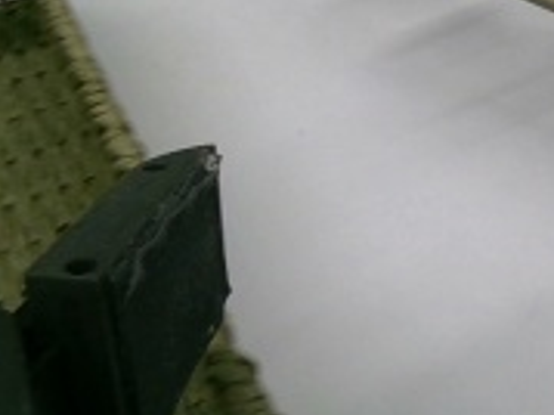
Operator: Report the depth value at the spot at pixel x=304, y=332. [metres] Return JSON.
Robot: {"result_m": 0.247}
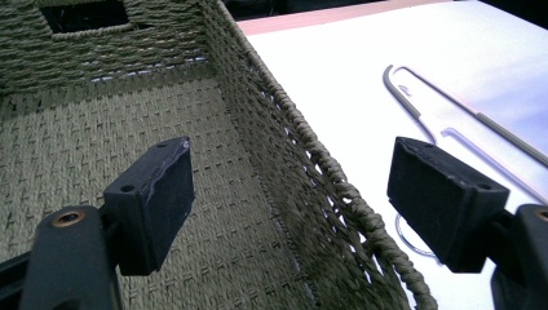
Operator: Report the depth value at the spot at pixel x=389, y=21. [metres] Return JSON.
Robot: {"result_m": 0.533}
